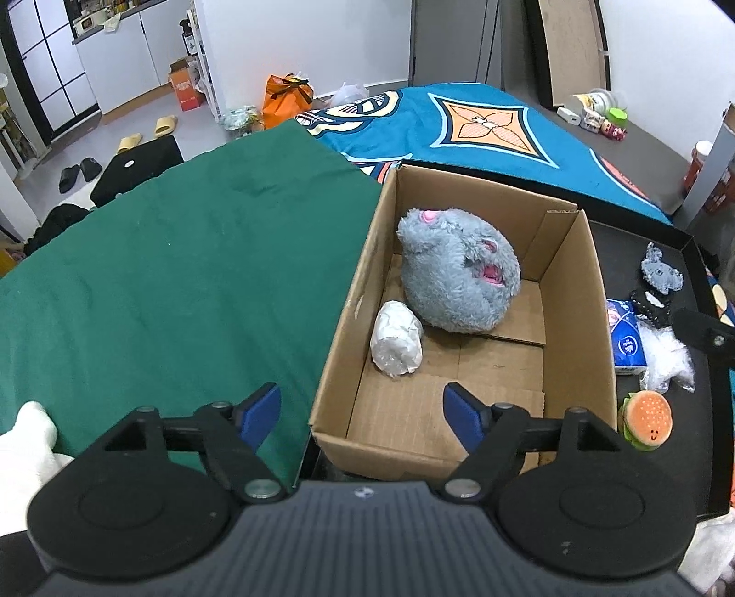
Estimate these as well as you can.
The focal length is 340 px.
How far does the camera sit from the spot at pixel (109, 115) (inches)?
63.0

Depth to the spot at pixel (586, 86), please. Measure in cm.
58.6

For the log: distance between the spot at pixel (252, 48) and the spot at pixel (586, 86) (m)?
1.165

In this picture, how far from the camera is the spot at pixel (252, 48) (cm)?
100.1

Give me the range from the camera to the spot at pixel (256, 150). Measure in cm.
43.1

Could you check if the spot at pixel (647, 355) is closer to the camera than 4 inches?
nope

